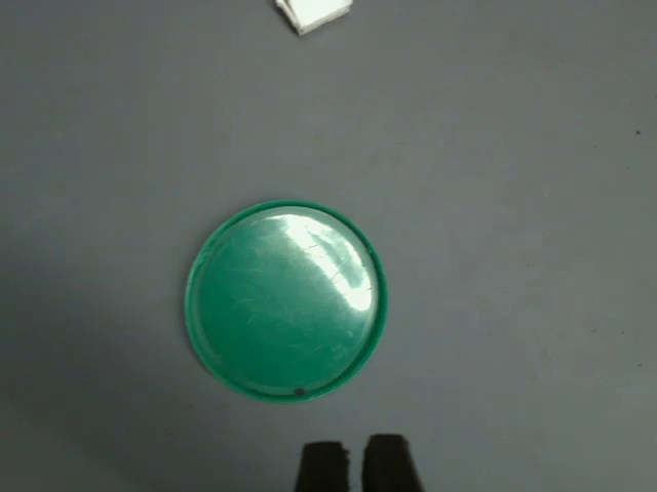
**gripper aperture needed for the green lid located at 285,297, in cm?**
8.9 centimeters

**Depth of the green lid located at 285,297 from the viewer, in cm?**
27.6 centimeters

